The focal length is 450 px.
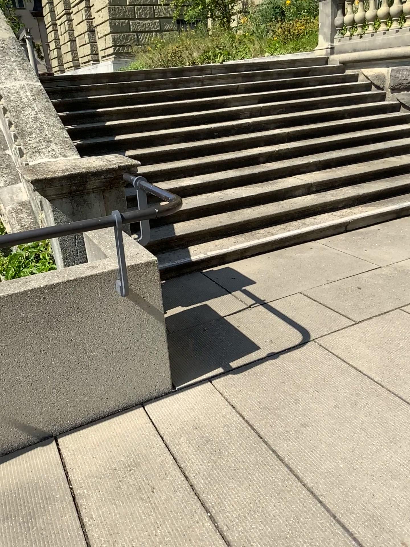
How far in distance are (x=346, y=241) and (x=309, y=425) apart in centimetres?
274

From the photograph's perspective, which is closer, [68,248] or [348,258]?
[68,248]

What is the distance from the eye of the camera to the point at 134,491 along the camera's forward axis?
6.13ft

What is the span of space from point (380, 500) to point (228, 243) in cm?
303

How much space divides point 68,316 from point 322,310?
1.85 m

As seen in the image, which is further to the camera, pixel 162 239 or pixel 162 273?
pixel 162 239

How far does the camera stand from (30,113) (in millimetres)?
3459

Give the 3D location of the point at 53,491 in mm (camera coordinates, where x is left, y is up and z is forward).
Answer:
(628, -933, 1893)

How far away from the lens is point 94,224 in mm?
1916

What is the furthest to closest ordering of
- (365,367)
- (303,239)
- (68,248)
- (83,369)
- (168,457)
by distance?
1. (303,239)
2. (68,248)
3. (365,367)
4. (83,369)
5. (168,457)

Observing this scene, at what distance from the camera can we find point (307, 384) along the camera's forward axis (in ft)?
8.02

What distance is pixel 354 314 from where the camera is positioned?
3115 millimetres

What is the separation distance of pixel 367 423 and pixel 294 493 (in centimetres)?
54

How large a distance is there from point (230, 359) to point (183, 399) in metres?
0.45

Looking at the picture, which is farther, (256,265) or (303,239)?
(303,239)

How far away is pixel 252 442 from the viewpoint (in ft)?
6.82

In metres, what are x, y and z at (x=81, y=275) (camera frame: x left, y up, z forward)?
(0.56, -0.04, 2.06)

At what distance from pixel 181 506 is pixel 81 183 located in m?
1.85

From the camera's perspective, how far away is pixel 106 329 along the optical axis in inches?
86.1

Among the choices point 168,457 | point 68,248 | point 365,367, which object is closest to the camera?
point 168,457

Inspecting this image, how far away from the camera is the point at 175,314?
11.0 feet

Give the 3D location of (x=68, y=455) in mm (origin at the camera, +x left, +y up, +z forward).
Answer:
(621, -858, 2076)

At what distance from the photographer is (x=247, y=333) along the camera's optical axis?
9.87 feet
